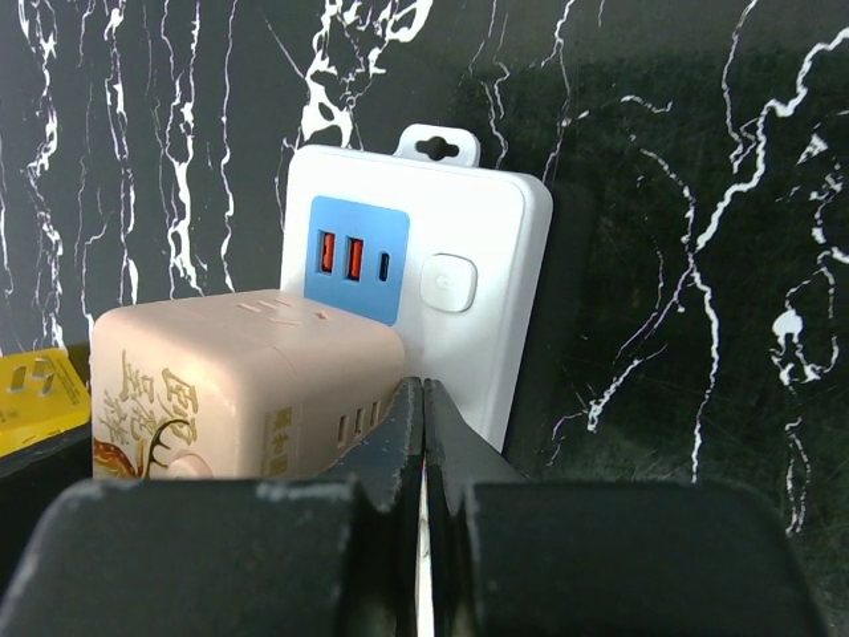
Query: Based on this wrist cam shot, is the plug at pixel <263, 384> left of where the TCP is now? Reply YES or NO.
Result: YES.
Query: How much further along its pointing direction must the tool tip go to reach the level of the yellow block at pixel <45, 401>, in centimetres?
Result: Approximately 10.1 centimetres.
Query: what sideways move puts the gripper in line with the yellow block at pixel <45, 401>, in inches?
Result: 10.0 inches left.
